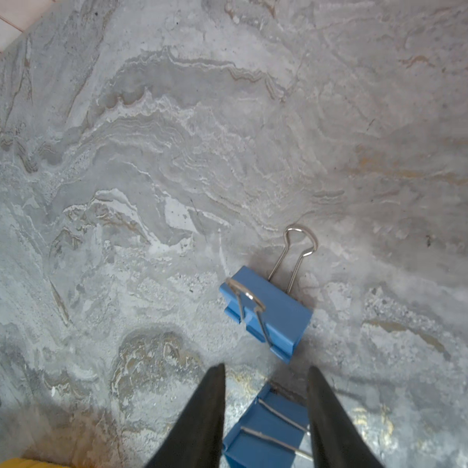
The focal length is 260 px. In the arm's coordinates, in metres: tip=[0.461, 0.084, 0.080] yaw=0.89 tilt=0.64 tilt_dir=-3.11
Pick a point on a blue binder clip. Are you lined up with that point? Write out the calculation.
Blue binder clip: at (276, 319)
Going straight down, the gripper lands at: (317, 323)
Gap right in the picture ≈ -0.016 m
Gap up in the picture ≈ 0.006 m
Picture right, in the arm's axes = (cos(yaw), sin(yaw)) = (cos(0.89), sin(0.89)) = (0.629, 0.777)
Picture up, in the arm's axes = (-sin(yaw), cos(yaw)) = (-0.777, 0.629)
Move = gap right · picture right + gap up · picture up = -0.016 · (0.629, 0.777) + 0.006 · (-0.777, 0.629) = (-0.015, -0.009) m
New position = tip + move = (0.461, 0.084) + (-0.015, -0.009) = (0.446, 0.075) m
Length of the move = √((-0.015)² + (-0.009)²) = 0.017 m
Lined up (within 0.02 m)? 0.017 < 0.02, so yes
